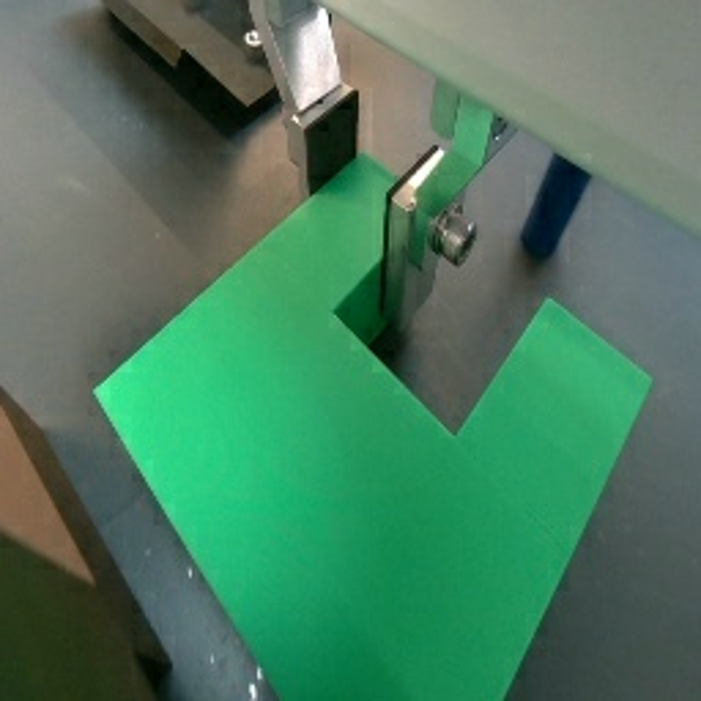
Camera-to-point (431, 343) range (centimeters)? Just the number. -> 15.5
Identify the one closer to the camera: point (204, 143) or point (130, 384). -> point (130, 384)
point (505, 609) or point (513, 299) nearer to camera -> point (505, 609)
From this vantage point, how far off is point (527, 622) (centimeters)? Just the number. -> 8.5
